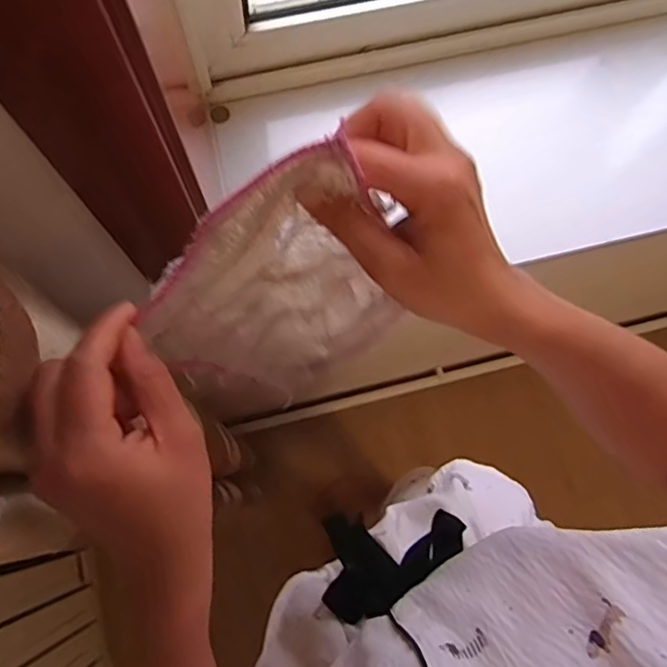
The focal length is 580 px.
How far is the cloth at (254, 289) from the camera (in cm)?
38.0
